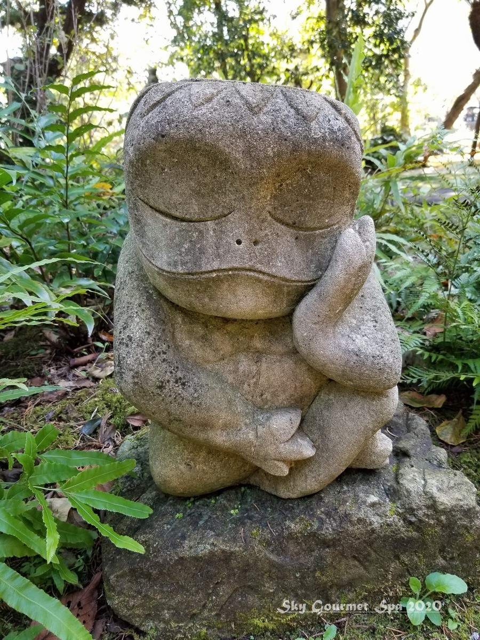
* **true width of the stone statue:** 31.4 centimetres
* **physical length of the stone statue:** 50.0 centimetres
